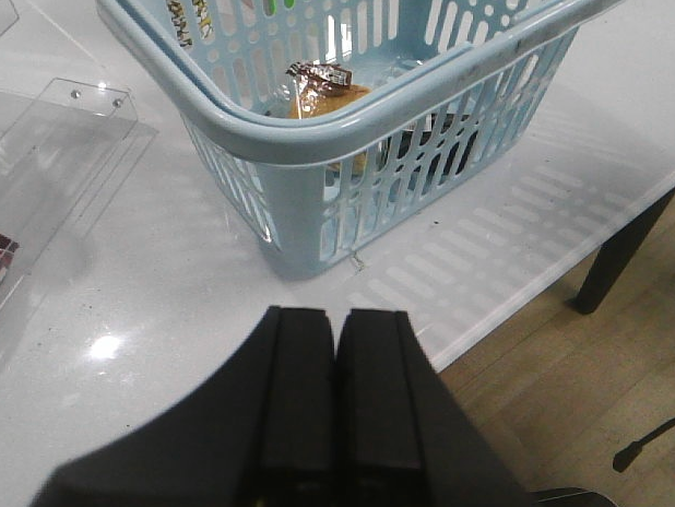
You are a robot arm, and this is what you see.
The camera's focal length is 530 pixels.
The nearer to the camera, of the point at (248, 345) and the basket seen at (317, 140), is the point at (248, 345).
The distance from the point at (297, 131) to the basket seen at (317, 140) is 0.01 m.
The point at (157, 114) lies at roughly 0.52 m from the camera.
